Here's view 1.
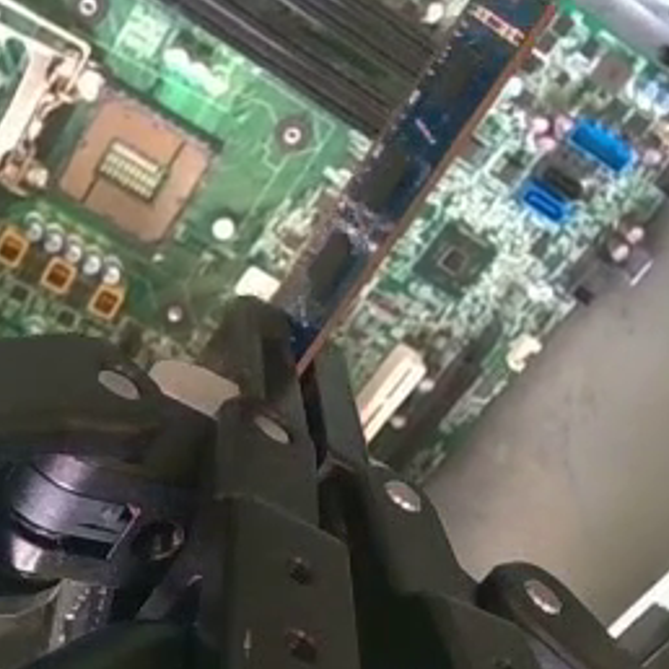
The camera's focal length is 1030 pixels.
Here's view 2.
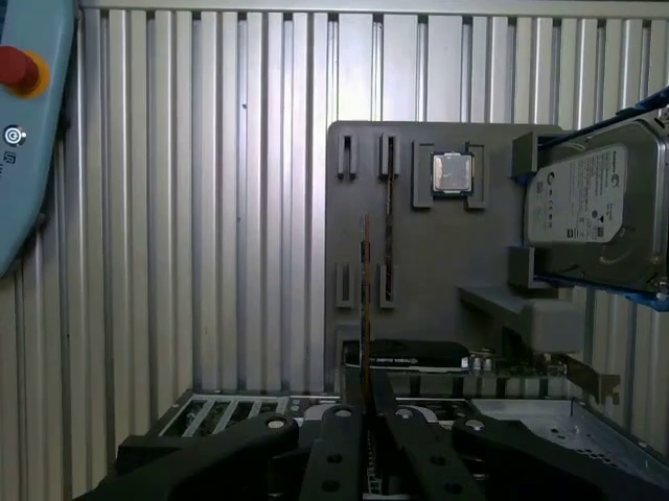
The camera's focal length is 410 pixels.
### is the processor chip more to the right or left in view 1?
Left.

